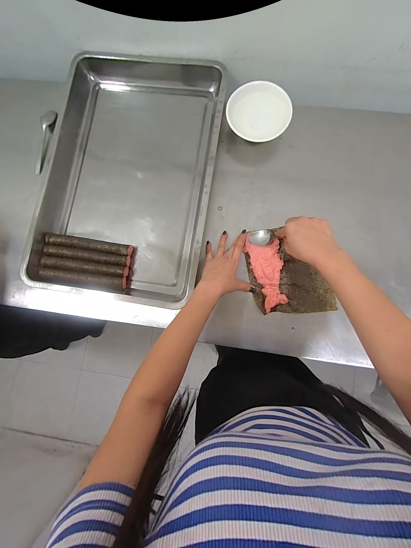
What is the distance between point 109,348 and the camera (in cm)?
132.6

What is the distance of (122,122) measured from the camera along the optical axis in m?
0.528

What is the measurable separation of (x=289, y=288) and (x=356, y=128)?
40.9 cm

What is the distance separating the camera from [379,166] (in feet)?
1.642

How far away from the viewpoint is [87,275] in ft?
1.568

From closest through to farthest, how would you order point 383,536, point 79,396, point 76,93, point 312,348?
point 383,536 < point 312,348 < point 76,93 < point 79,396

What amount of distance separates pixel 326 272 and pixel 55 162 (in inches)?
24.99

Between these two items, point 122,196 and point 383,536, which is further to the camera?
point 122,196

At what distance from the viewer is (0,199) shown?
21.19 inches

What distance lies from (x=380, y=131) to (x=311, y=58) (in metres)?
0.233

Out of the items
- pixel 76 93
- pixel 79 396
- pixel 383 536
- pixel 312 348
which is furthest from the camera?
pixel 79 396

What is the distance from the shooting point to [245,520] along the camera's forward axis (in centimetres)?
13.4

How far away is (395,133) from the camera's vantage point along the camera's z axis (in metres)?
0.492

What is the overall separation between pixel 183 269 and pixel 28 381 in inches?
52.21

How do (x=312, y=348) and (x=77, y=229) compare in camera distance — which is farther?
(x=77, y=229)

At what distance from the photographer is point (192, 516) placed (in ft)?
0.465

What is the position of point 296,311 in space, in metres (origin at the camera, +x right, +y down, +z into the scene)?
(0.201, 0.083, 0.465)

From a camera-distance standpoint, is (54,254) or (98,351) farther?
(98,351)

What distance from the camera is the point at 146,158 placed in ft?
1.724

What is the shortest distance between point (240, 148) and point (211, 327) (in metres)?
0.447

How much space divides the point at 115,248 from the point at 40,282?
0.589ft

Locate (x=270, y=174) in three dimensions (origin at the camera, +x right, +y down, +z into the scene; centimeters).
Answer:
(16.6, -25.7, 53.9)

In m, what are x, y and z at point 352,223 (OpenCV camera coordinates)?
(0.344, -0.118, 0.492)
